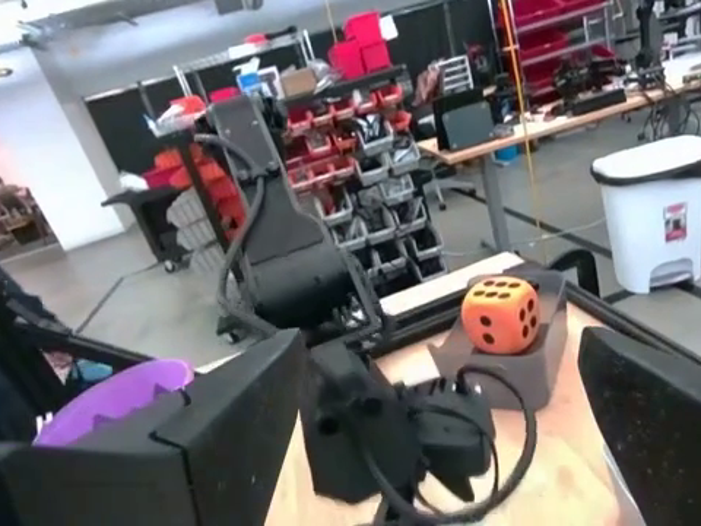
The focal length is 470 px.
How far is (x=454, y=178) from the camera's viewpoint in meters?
4.607

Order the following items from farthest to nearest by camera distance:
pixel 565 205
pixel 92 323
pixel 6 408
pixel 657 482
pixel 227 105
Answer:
1. pixel 92 323
2. pixel 565 205
3. pixel 6 408
4. pixel 227 105
5. pixel 657 482

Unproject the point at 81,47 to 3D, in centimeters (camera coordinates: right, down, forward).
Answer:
(-266.7, -214.7, 496.7)

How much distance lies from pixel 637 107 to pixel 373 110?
4.555 feet

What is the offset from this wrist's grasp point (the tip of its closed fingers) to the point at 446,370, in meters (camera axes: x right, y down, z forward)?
(0.092, 0.107, 0.438)

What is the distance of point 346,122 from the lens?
7.813 feet

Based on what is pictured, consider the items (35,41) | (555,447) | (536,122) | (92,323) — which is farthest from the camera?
(35,41)

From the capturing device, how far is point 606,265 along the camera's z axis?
2458 mm

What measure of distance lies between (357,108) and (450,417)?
2211 mm

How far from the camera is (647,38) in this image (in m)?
2.760

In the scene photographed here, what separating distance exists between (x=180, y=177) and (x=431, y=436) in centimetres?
268.0

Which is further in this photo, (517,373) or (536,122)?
(536,122)

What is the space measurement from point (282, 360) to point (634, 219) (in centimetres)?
229.9

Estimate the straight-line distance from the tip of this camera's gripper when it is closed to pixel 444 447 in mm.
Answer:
230

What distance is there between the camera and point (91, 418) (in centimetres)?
60.5

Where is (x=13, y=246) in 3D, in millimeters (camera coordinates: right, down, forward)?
(-3650, -181, 5484)

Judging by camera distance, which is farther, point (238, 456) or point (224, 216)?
point (224, 216)

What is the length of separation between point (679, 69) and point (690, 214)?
111.7cm

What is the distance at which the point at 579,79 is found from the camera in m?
2.618

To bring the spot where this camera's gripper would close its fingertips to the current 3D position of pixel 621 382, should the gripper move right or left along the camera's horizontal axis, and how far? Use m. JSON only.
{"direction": "right", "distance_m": 0.030}

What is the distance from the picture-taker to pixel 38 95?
503.6 cm

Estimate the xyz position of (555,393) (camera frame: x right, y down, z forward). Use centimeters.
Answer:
(23.9, 15.2, 52.7)

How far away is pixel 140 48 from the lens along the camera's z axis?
500.2 cm

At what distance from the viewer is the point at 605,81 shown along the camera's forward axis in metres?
2.665

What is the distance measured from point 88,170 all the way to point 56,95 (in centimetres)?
76.4

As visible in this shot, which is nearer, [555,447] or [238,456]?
[238,456]

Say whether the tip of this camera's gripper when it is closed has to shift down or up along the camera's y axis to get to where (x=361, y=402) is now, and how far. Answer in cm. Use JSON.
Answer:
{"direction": "down", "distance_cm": 5.3}
